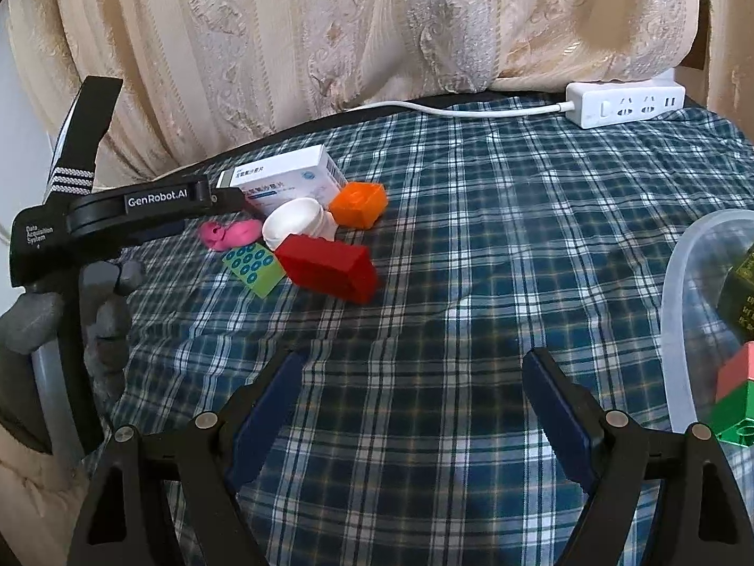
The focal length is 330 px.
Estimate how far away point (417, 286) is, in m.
0.197
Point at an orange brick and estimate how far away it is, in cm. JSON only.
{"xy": [359, 204], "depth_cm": 23.2}
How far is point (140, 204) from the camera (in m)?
0.121
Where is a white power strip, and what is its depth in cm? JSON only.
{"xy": [598, 102], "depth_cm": 27.1}
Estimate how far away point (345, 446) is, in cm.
13.8
